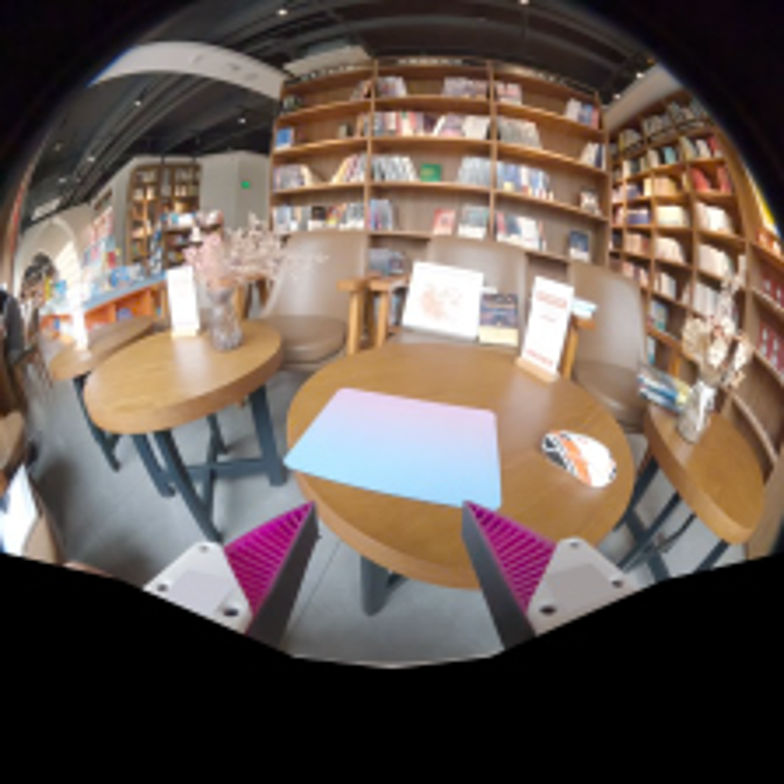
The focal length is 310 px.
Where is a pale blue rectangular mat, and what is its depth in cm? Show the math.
Pixel: (397, 446)
Endpoints: (307, 432), (497, 462)
Span in pixels = √((497 - 307)² + (462 - 432)²) = 192 px
Real span ≈ 26.2 cm
Distance from the camera = focal length × real span / span in pixels = 310 × 26.2 / 192 = 42.3 cm
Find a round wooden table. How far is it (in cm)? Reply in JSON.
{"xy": [418, 540], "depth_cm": 27.7}
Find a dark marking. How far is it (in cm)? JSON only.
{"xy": [561, 456], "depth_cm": 36.7}
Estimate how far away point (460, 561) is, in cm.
25.5
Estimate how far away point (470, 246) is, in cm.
116.7
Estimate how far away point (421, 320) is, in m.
1.156
